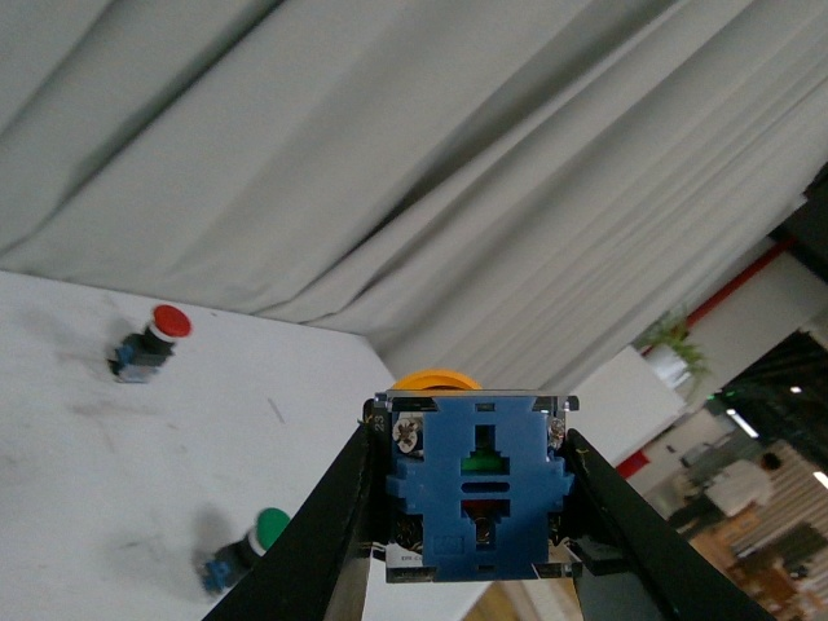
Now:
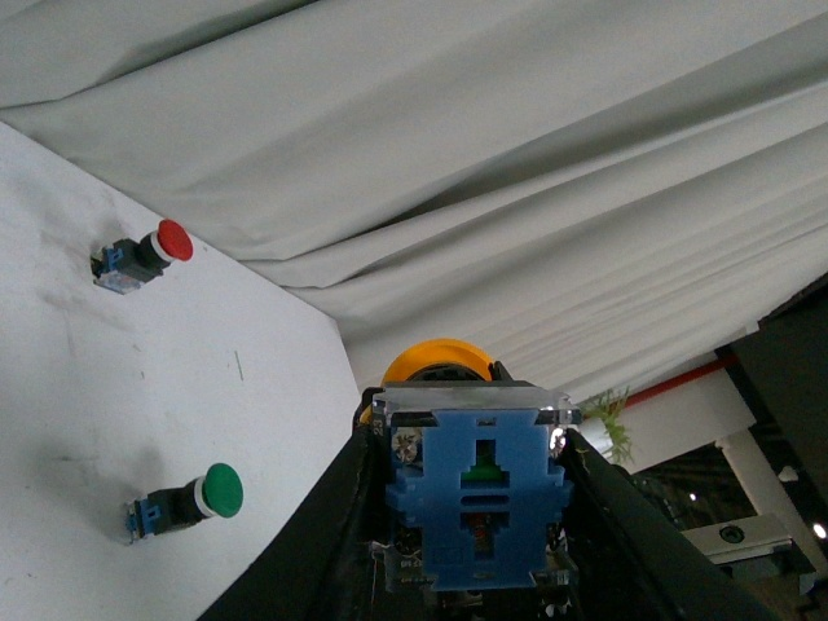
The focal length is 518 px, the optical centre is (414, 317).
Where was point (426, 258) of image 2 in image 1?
[423, 251]
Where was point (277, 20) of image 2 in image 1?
[185, 95]
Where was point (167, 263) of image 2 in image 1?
[172, 343]
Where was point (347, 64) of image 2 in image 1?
[267, 108]
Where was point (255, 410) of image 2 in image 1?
[304, 446]
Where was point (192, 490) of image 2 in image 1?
[249, 540]
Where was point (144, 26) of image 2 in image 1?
[73, 146]
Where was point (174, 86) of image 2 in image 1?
[121, 186]
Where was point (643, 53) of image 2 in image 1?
out of view
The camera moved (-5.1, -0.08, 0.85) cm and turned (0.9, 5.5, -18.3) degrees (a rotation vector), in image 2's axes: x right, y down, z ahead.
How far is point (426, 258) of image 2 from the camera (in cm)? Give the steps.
Match in image 1: (423, 251)
Lens distortion: small
Corrected for the turn = (423, 251) rotated by (-0.9, -5.5, 18.3) degrees = (393, 257)
Disparity in x = 393 - 426 = -33 px
Pixels from centre = 393 - 414 = -21 px
Depth = (focal length * move right - pixels from centre * move ahead) / disparity = (518 * (-5.1) - (-21) * 0.85) / (-33) = (-2641.8 - (-17.85)) / (-33) = -2623.95 / (-33) = 79.5 cm
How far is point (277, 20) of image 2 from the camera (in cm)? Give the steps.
Match in image 1: (185, 95)
Lens distortion: small
Corrected for the turn = (185, 95) rotated by (-0.9, -5.5, 18.3) degrees = (210, 25)
Disparity in x = 210 - 277 = -67 px
Pixels from centre = 210 - 414 = -204 px
Depth = (focal length * move right - pixels from centre * move ahead) / disparity = (518 * (-5.1) - (-204) * 0.85) / (-67) = (-2641.8 - (-173.4)) / (-67) = -2468.4 / (-67) = 36.8 cm
